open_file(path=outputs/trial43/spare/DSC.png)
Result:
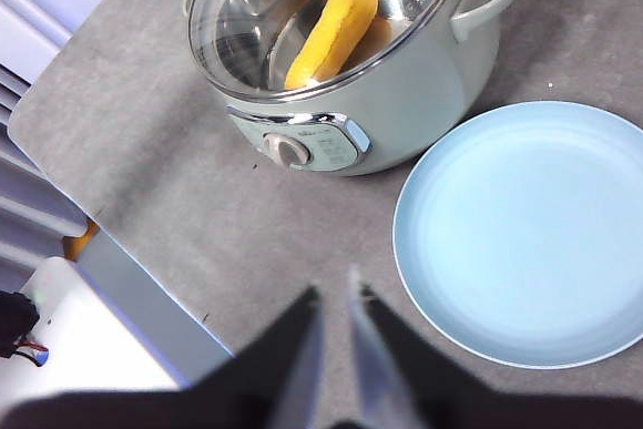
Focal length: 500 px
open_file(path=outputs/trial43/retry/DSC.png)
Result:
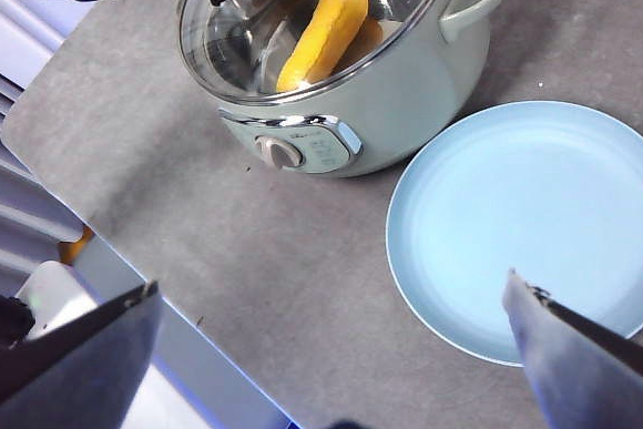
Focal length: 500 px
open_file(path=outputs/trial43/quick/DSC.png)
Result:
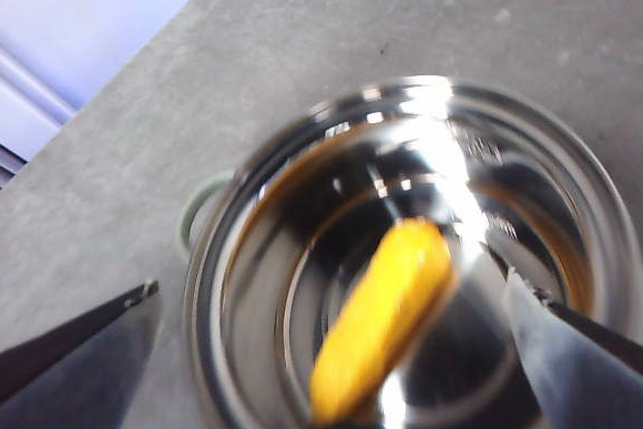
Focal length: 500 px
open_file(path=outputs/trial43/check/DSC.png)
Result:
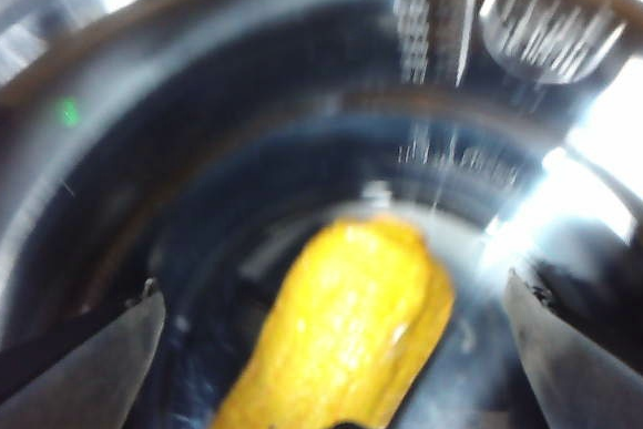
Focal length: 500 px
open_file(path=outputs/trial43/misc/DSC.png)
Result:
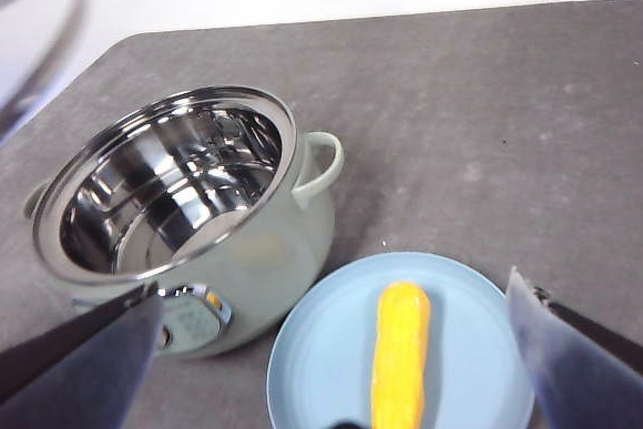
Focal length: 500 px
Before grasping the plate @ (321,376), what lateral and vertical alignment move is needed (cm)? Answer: left: 1.4 cm, down: 20.6 cm
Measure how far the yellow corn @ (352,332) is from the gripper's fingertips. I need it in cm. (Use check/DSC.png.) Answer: 2.1 cm
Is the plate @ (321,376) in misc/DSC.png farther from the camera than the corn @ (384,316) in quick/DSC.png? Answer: yes
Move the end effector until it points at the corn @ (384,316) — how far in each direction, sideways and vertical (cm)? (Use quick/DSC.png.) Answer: right: 2.7 cm, down: 10.1 cm
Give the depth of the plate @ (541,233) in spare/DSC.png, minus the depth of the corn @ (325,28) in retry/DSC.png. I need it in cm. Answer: -6.7 cm
